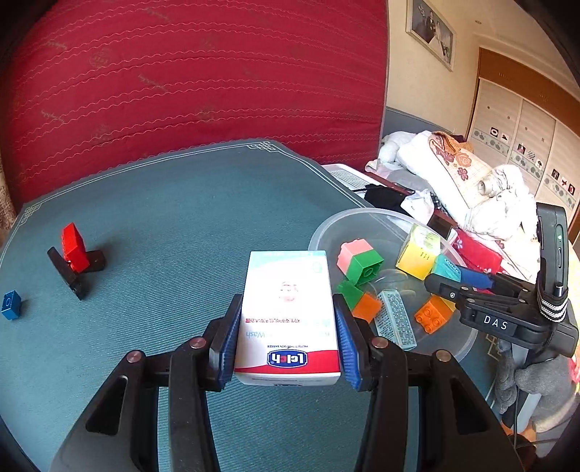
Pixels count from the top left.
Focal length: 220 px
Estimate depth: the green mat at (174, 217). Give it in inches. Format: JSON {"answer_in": 11.5}
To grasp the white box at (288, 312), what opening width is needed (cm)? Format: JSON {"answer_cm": 4.4}
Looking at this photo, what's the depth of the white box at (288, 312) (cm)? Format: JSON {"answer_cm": 10.1}
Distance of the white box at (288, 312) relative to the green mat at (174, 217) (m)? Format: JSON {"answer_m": 0.259}
